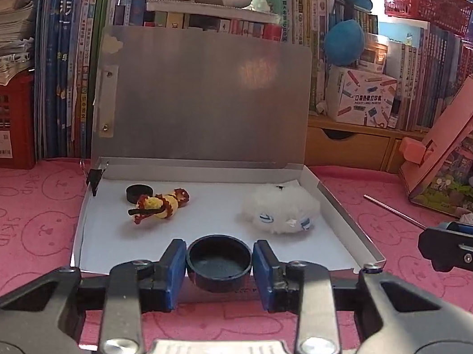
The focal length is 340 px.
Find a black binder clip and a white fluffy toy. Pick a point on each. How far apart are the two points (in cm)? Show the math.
Black binder clip: at (95, 180), depth ≈ 37.1 cm
White fluffy toy: at (281, 210), depth ≈ 37.0 cm
Difference across the image ≈ 21.6 cm
Depth difference = 37.1 - 37.0 = 0.1 cm
Total distance = sqrt(difference across the image^2 + depth difference^2) = sqrt(21.6^2 + 0.1^2) = 21.6 cm
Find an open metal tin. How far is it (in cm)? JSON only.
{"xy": [344, 222], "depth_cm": 38.3}
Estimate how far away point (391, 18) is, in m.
0.613
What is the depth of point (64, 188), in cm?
40.7
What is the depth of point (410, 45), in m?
0.525
